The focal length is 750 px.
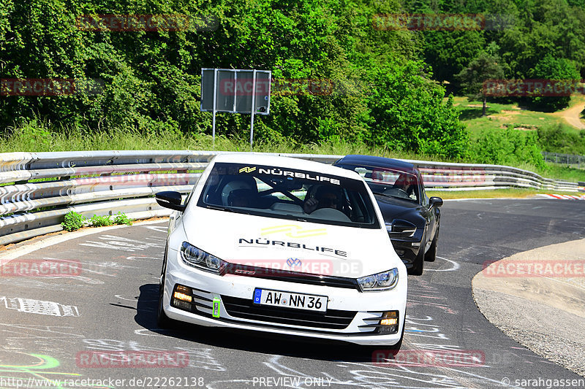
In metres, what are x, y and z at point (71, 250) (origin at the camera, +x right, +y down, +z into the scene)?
(-2.66, 0.68, 9.00)

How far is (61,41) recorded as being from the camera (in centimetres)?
2408

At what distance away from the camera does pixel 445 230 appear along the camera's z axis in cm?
1644

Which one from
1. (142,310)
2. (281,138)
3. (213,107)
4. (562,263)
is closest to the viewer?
(142,310)

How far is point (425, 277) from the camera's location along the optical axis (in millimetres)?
10047

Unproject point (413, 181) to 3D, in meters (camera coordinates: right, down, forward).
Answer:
(1.81, -0.20, 11.20)

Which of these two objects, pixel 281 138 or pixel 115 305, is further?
pixel 281 138

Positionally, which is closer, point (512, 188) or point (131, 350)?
point (131, 350)

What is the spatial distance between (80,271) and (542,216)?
18639 millimetres

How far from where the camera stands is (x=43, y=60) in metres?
23.7

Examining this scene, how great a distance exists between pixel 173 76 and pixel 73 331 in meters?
25.7

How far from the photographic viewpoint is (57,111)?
83.3 feet

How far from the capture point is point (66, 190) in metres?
10.6

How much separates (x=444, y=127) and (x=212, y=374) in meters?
40.3

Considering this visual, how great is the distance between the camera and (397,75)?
150ft

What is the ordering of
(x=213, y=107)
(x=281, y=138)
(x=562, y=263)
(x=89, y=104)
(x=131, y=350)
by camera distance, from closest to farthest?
(x=131, y=350) < (x=562, y=263) < (x=213, y=107) < (x=89, y=104) < (x=281, y=138)

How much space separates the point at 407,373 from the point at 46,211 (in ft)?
21.0

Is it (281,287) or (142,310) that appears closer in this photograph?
(281,287)

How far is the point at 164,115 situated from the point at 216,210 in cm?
2427

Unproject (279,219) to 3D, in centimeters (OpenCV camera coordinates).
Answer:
(-10, 20, 607)

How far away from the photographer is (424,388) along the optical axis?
4.93 m

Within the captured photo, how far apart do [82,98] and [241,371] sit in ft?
72.5

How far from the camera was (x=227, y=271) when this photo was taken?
522 cm
